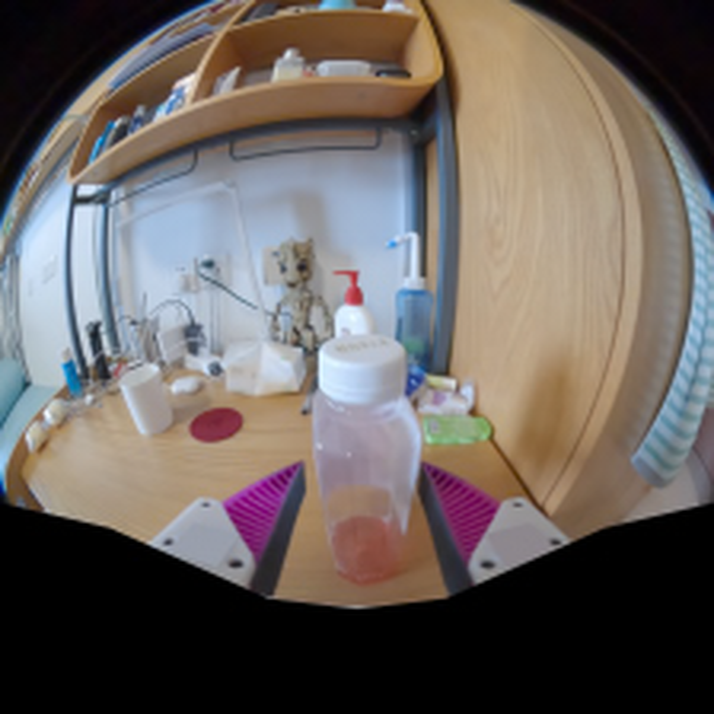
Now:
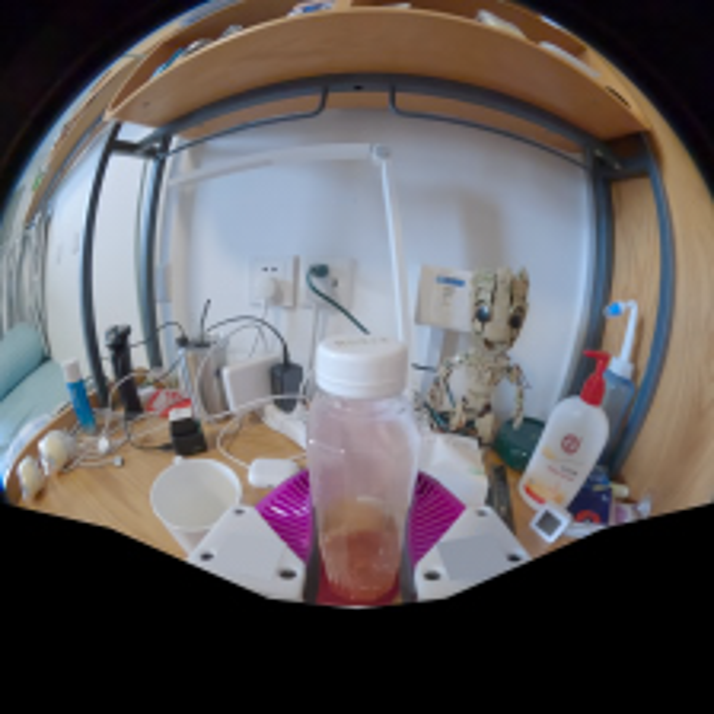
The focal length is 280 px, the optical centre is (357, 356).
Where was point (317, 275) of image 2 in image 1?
[206, 267]
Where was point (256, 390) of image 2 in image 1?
[177, 344]
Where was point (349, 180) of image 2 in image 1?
[221, 201]
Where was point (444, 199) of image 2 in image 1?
[281, 200]
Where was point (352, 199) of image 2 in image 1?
[224, 214]
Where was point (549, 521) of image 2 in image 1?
hidden
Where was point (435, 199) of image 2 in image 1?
[274, 202]
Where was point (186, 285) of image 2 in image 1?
[132, 289]
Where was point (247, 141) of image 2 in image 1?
[160, 184]
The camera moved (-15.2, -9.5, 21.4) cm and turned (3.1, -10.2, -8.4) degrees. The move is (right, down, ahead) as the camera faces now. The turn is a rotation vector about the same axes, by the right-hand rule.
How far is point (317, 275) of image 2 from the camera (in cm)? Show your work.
In image 1: (206, 267)
Lens distortion: too large to triangulate
Depth ≈ 40.7 cm
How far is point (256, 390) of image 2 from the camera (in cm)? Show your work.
In image 1: (177, 344)
Lens distortion: too large to triangulate
Depth ≈ 37.2 cm
